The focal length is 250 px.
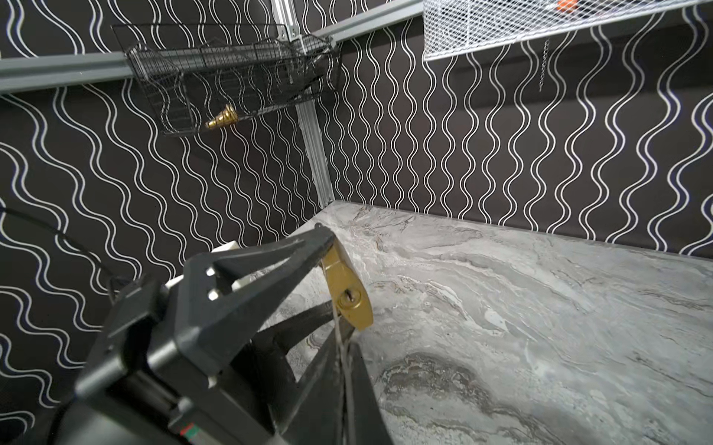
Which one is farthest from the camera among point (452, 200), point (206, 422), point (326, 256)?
point (452, 200)

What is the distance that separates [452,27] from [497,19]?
0.053 metres

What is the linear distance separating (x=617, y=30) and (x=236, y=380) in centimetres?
57.6

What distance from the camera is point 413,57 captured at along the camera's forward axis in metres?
0.508

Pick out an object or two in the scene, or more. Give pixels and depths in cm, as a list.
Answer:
- keyhole (349, 297): 13.5 cm

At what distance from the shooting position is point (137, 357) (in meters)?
0.088

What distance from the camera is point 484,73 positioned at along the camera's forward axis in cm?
45.1

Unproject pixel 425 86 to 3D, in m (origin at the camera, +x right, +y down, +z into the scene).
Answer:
(0.171, -0.254, 0.519)

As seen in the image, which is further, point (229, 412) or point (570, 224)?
point (570, 224)

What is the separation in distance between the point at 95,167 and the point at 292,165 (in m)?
0.405

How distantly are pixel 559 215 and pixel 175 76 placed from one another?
75.1 centimetres

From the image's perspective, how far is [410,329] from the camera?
34.9 centimetres

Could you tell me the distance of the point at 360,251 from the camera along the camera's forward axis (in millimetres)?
523

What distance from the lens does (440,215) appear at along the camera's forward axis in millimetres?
617

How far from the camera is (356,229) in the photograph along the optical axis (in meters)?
0.602

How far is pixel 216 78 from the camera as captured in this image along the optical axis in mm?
514

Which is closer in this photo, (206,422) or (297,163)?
(206,422)

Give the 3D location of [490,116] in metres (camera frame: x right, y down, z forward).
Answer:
(0.280, -0.177, 0.474)
